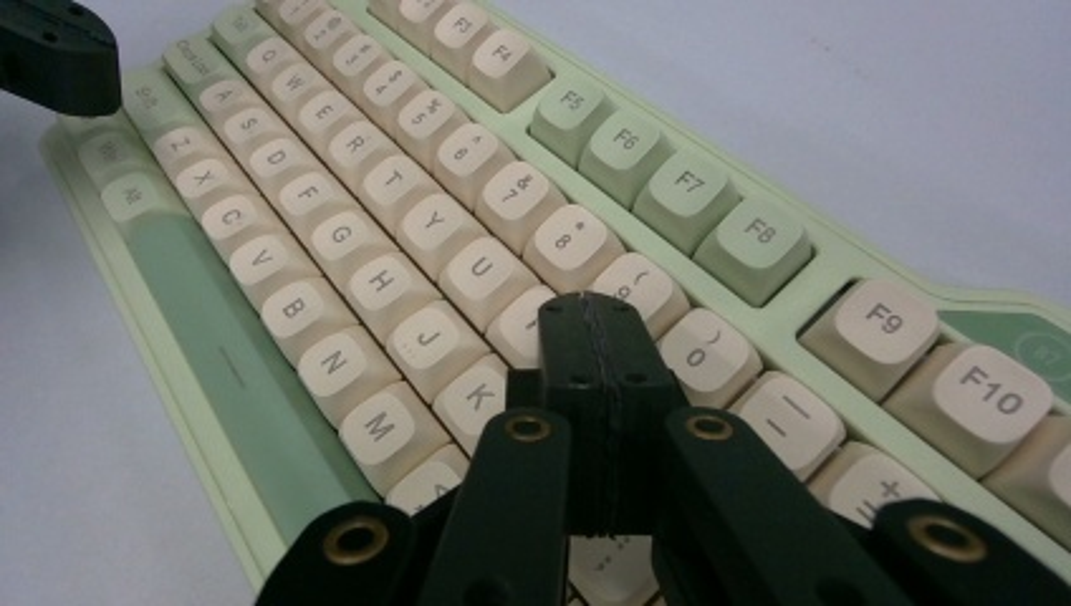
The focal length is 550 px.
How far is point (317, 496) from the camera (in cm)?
10.5
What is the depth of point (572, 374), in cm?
7.8
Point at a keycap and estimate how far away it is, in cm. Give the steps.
Location: (971, 400)
Endpoints: (937, 445), (1007, 356)
Size in pixels = sqrt((1007 - 937)^2 + (445 - 356)^2) = 113 px
Physical size ≈ 1.9 cm
Distance = focal length * physical size / size in pixels = 550 * 1.9 / 113 = 9.2 cm
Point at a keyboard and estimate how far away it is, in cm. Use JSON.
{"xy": [370, 172], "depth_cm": 14.8}
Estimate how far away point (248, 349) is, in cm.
12.6
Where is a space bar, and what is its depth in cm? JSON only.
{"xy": [306, 478], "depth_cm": 10.7}
